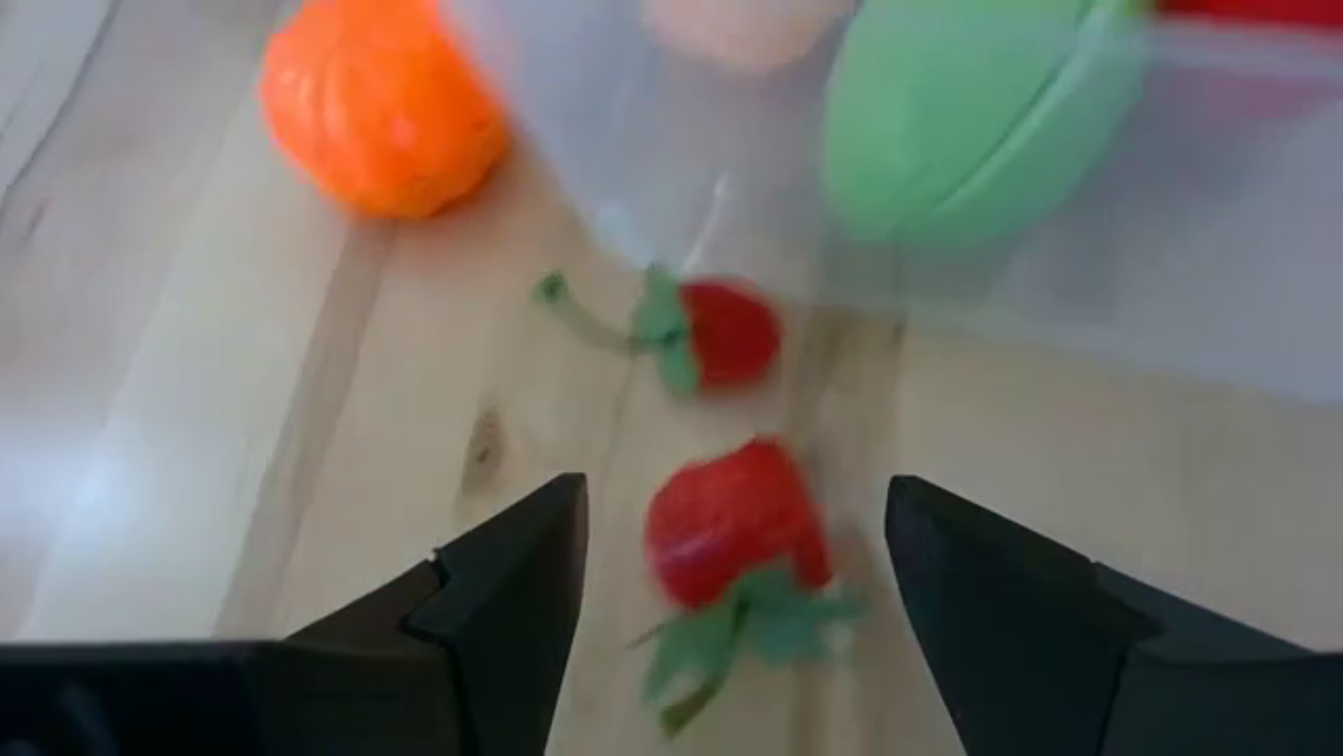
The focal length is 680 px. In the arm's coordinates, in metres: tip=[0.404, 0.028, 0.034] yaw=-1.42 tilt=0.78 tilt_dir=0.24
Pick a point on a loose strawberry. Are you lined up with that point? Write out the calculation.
Loose strawberry: at (731, 523)
Where the gripper would land if lowered vertically: (740, 507)
Offset right in the picture ≈ -0.001 m
Offset up in the picture ≈ -0.003 m
Picture right, in the arm's axes = (cos(yaw), sin(yaw)) = (cos(-1.42), sin(-1.42)) = (0.150, -0.989)
Picture up, in the arm's axes = (-sin(yaw), cos(yaw)) = (0.989, 0.150)
Move = offset right × picture right + offset up × picture up = -0.001 × (0.150, -0.989) + (-0.003) × (0.989, 0.150) = (-0.003, 0.001) m
Goal = tip + move = (0.404, 0.028) + (-0.003, 0.001) = (0.401, 0.029) m
Distance to move = √((-0.003)² + 0.001²) = 0.003 m
Lined up (within 0.02 m)? 0.003 < 0.02, so yes
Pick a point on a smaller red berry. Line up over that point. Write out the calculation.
Smaller red berry: at (722, 332)
Where the gripper would land if lowered vertically: (740, 507)
Offset right in the picture ≈ -0.003 m
Offset up in the picture ≈ 0.037 m
Picture right, in the arm's axes = (cos(yaw), sin(yaw)) = (cos(-1.42), sin(-1.42)) = (0.150, -0.989)
Picture up, in the arm's axes = (-sin(yaw), cos(yaw)) = (0.989, 0.150)
Move = offset right × picture right + offset up × picture up = -0.003 × (0.150, -0.989) + 0.037 × (0.989, 0.150) = (0.036, 0.009) m
Goal = tip + move = (0.404, 0.028) + (0.036, 0.009) = (0.440, 0.037) m
Distance to move = √(0.036² + 0.009²) = 0.037 m
Lined up before the move (within 0.02 m)? 0.037 ≥ 0.02, so no
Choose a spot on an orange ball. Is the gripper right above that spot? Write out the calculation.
Orange ball: at (382, 106)
Where the gripper would land if lowered vertically: (740, 507)
Offset right in the picture ≈ -0.069 m
Offset up in the picture ≈ 0.080 m
Picture right, in the arm's axes = (cos(yaw), sin(yaw)) = (cos(-1.42), sin(-1.42)) = (0.150, -0.989)
Picture up, in the arm's axes = (-sin(yaw), cos(yaw)) = (0.989, 0.150)
Move = offset right × picture right + offset up × picture up = -0.069 × (0.150, -0.989) + 0.080 × (0.989, 0.150) = (0.069, 0.080) m
Goal = tip + move = (0.404, 0.028) + (0.069, 0.080) = (0.473, 0.108) m
Distance to move = √(0.069² + 0.080²) = 0.106 m
Lined up (within 0.02 m)? 0.106 ≥ 0.02, so no
